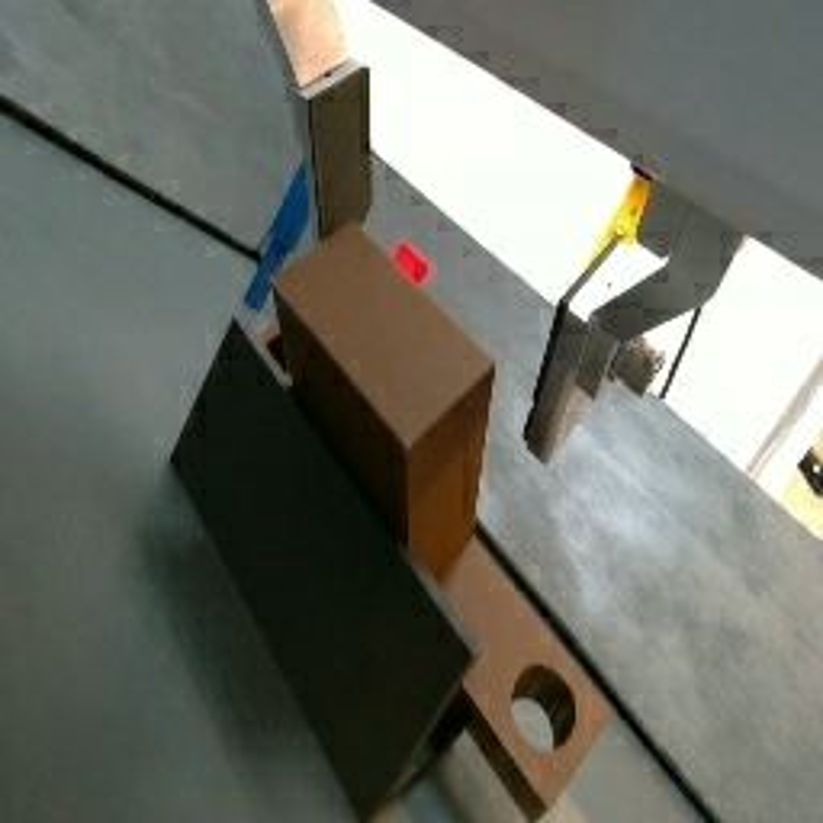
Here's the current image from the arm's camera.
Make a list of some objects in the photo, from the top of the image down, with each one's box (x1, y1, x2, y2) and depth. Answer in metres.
blue plastic object: [244, 164, 309, 312], 0.384 m
brown block with hole: [273, 225, 495, 579], 0.123 m
red block: [392, 244, 431, 283], 0.315 m
black rectangular panel: [174, 321, 473, 817], 0.139 m
brown block with hole: [444, 540, 611, 820], 0.161 m

